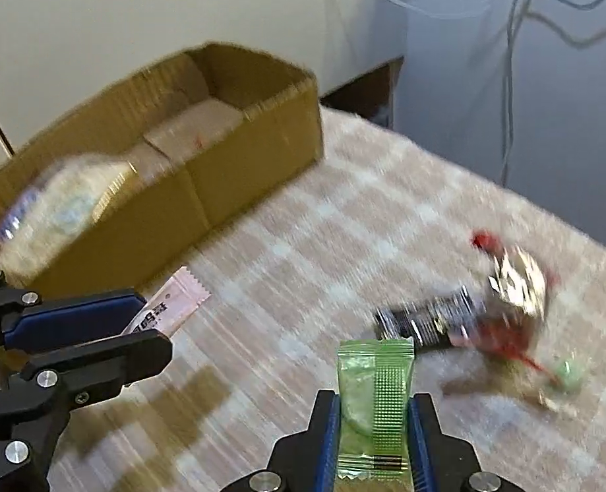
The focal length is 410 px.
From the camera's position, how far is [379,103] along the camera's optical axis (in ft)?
2.539

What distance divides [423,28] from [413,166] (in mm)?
499

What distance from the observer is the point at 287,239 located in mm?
243

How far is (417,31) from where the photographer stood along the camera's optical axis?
0.637 metres

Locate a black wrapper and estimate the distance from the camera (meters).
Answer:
(429, 317), 0.186 meters

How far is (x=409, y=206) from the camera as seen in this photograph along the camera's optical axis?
248 millimetres

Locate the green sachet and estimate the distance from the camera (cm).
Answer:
[374, 410], 11.8 cm

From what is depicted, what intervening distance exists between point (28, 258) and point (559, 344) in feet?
1.009

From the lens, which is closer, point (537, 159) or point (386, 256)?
point (386, 256)

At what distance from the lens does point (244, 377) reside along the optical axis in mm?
190

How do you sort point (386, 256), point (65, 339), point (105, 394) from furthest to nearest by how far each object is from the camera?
point (386, 256) → point (65, 339) → point (105, 394)

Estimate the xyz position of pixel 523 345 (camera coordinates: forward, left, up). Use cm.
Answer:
(15.4, -9.5, -4.1)

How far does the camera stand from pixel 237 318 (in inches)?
8.36

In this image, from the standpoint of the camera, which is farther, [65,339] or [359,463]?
[65,339]

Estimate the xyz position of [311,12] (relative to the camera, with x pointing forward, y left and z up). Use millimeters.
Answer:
(499, 1, 325)

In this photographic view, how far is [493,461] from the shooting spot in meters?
0.144

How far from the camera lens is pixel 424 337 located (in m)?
0.181

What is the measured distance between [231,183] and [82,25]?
0.853ft

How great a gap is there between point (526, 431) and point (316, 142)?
218 mm

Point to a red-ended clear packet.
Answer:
(512, 287)
